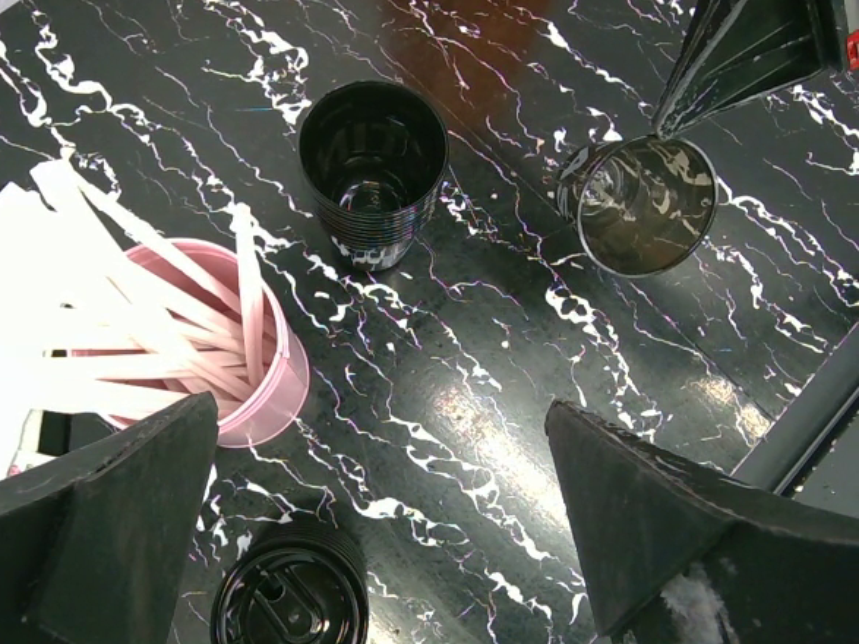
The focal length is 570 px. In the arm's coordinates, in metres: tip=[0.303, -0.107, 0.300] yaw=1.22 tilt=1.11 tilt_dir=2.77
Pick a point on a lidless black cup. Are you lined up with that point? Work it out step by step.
Lidless black cup: at (640, 198)
Going straight down, the gripper lands at: (370, 457)
Gap right in the image ≈ 0.164 m
Gap up in the image ≈ 0.156 m
Image right, in the arm's axes = (cos(yaw), sin(yaw)) = (cos(1.22), sin(1.22)) = (0.344, 0.939)
Image up, in the arm's axes = (-sin(yaw), cos(yaw)) = (-0.939, 0.344)
Move = gap right · image right + gap up · image up = 0.164 · (0.344, 0.939) + 0.156 · (-0.939, 0.344) = (-0.090, 0.208) m
Target = tip + move = (0.303, -0.107) + (-0.090, 0.208) = (0.213, 0.101) m
Length of the move = √((-0.090)² + 0.208²) = 0.227 m
Lined up (within 0.02 m)? 0.227 ≥ 0.02, so no
